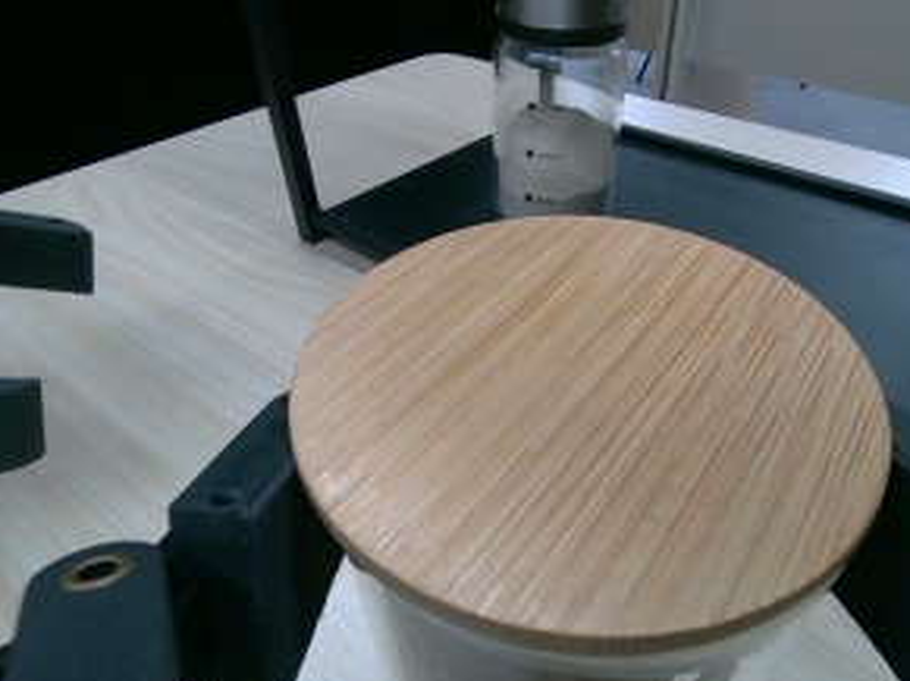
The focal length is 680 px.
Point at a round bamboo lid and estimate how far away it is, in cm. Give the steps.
Location: (591, 415)
Edge pixels: (293, 436), (886, 436)
Span in the image = 886 - 293 = 593 px
Real span ≈ 5.8 cm
Depth = focal length * real span / span in the image = 680 * 5.8 / 593 = 6.7 cm
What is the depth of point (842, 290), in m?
0.30
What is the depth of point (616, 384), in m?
0.07
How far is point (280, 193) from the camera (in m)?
0.39
